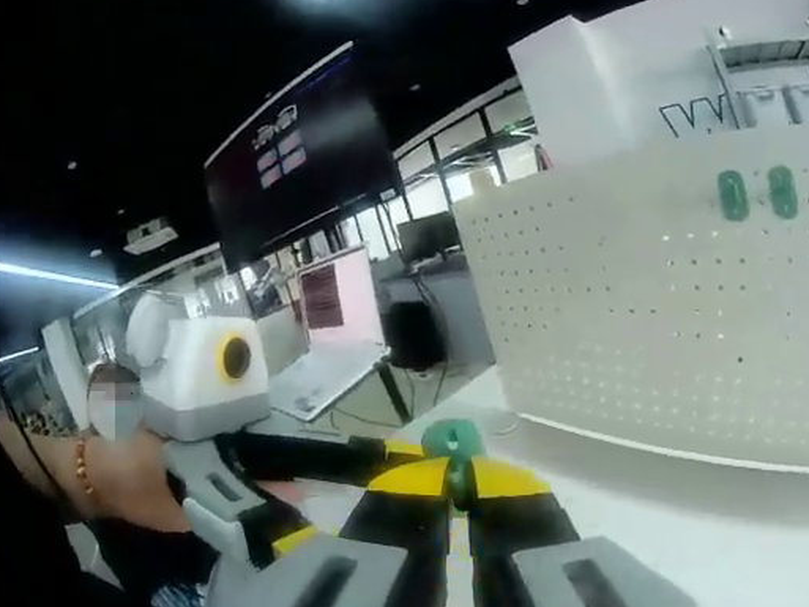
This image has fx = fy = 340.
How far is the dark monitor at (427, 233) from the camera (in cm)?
333.9
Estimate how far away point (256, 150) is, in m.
0.625
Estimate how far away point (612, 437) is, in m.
0.409
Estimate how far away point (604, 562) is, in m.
0.045
